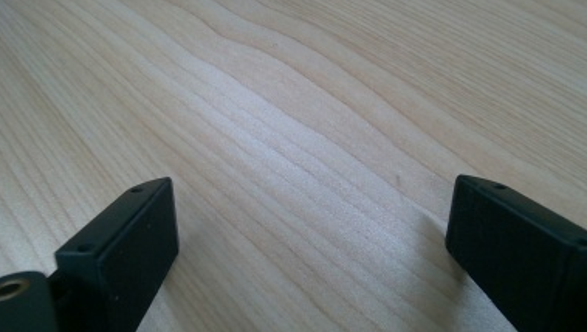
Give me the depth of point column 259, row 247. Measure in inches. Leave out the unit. 4.0
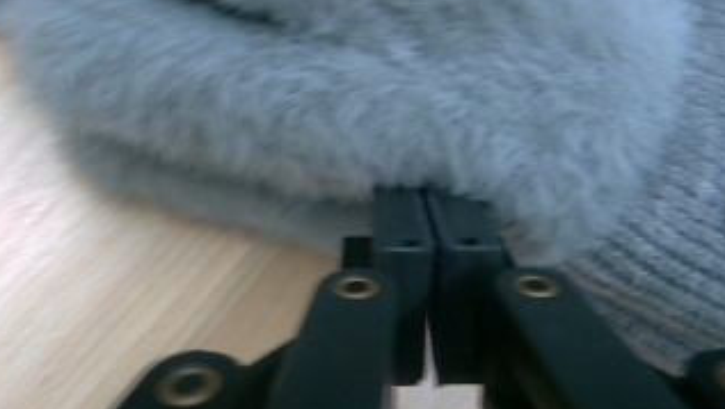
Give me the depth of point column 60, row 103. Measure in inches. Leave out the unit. 3.8
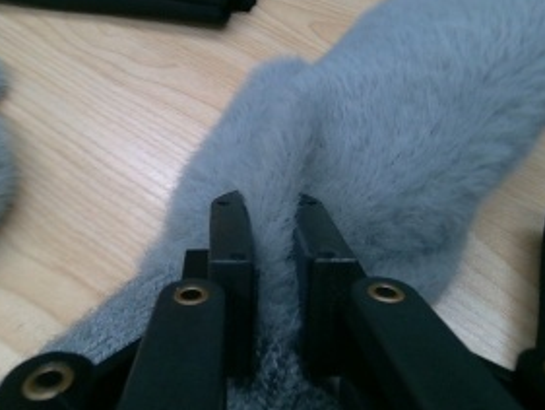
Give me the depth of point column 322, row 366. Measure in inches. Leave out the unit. 3.1
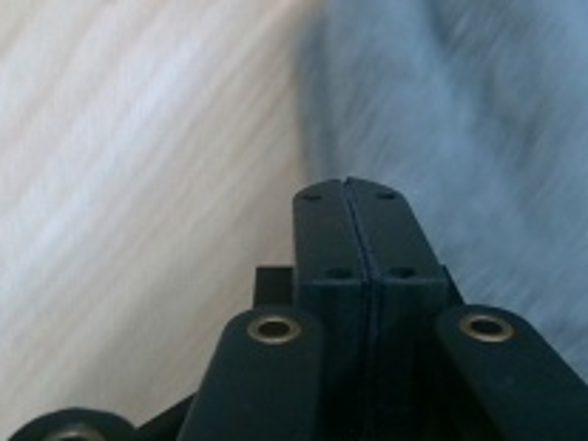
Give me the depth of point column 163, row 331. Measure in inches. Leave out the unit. 6.0
